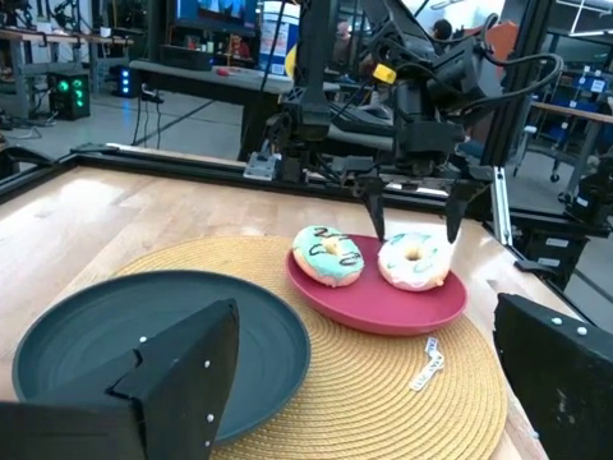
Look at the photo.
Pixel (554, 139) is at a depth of 4.163 m.
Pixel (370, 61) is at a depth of 0.528 m.
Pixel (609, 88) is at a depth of 3.603 m.
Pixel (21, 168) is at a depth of 0.655 m.
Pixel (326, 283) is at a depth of 0.440 m.
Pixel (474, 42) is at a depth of 0.452 m.
